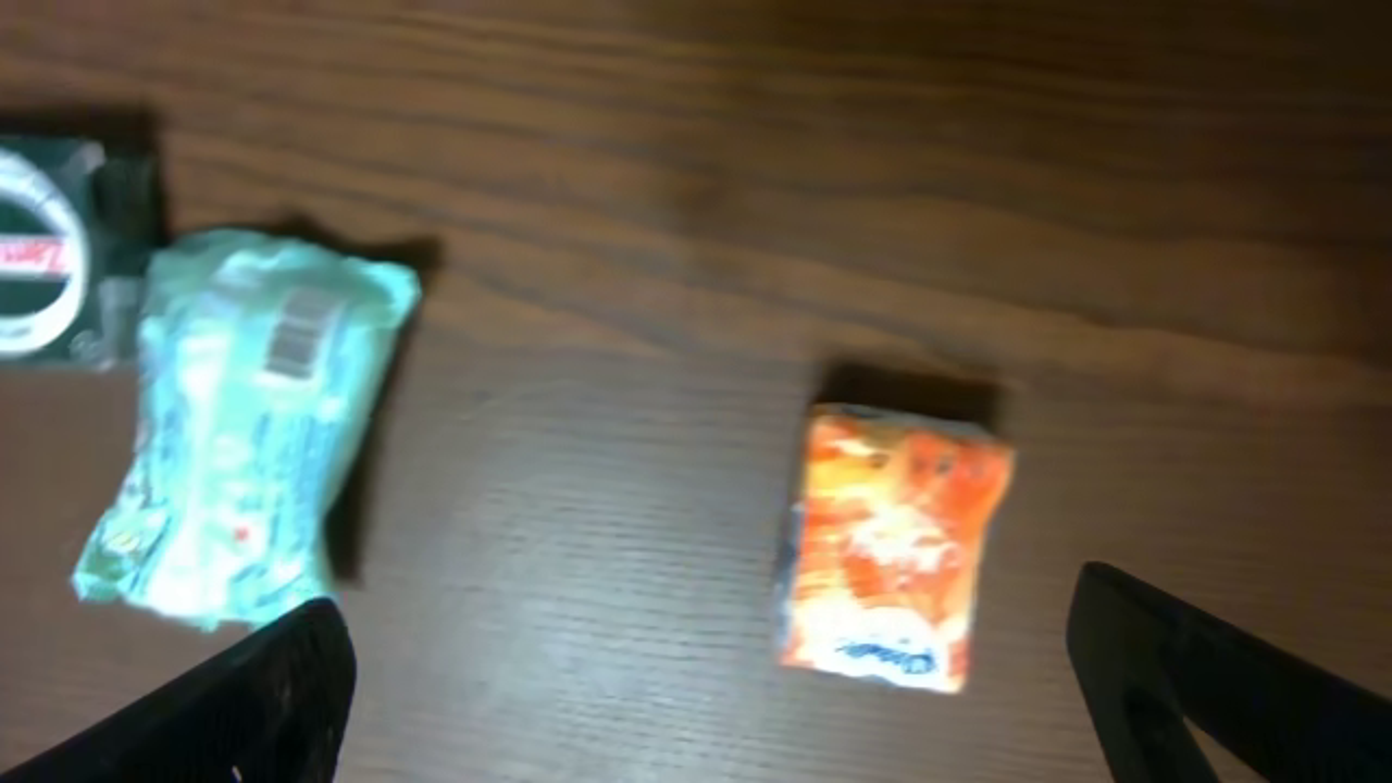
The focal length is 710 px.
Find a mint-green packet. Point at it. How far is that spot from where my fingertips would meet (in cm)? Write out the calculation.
Where the fingertips would meet: at (688, 647), depth ≈ 9.5 cm
Mint-green packet: at (242, 438), depth ≈ 19.0 cm
Ahead = object depth − fingertip depth = 19.0 − 9.5 = 9.5 cm
Right of the fingertips ≈ -12.1 cm
Down from the fingertips ≈ -2.1 cm
Total distance = √(ahead² + right² + down²) = √(9.5² + (-12.1)² + (-2.1)²) = 15.5 cm
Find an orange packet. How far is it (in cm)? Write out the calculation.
Pixel: (897, 547)
Opposite edges: (870, 676), (915, 417)
Span in the image = √((915 − 870)² + (676 − 417)²) = 263 px
Real span ≈ 7.2 cm
Depth = focal length × real span / span in the image = 710 × 7.2 / 263 = 19.4 cm
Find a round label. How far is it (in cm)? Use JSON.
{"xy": [55, 218], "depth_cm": 18.9}
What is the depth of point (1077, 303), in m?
0.203
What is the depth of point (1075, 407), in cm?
20.8
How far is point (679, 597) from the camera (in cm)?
22.5
